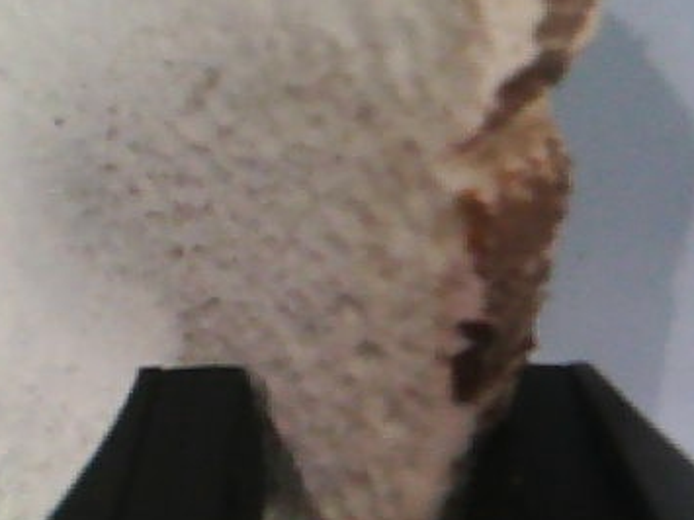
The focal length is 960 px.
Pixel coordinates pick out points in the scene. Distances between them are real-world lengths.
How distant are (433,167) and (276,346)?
1.24 inches

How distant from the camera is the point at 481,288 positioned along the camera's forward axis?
0.321 ft

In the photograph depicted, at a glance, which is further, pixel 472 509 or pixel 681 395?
pixel 681 395

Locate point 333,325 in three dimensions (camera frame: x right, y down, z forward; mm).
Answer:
(-2, 7, 108)

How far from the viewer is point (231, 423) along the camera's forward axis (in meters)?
0.11

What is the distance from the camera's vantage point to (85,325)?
5.51 inches

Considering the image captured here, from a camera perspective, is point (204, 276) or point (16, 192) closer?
point (204, 276)

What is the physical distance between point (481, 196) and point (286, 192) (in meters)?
0.03

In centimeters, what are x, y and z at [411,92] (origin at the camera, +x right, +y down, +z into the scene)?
(0.7, -1.7, 9.6)

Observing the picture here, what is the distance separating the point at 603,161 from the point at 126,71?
6.6cm

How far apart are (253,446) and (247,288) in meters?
0.02

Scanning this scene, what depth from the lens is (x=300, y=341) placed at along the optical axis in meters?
0.11

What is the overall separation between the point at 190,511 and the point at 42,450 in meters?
0.07

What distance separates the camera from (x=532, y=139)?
9.8 centimetres

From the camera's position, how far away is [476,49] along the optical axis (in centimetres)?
9.1

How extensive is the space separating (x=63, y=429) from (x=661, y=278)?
9.0 centimetres

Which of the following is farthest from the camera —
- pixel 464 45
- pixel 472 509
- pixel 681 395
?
pixel 681 395

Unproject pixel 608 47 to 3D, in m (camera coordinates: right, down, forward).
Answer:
(0.036, -0.029, 0.130)

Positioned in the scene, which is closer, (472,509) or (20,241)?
(472,509)

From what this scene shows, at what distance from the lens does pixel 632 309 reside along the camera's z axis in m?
0.14

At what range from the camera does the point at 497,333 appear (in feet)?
0.33

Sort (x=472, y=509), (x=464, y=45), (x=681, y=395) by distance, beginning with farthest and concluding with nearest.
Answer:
(x=681, y=395) > (x=472, y=509) > (x=464, y=45)

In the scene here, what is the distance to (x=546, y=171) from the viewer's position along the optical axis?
0.10 metres
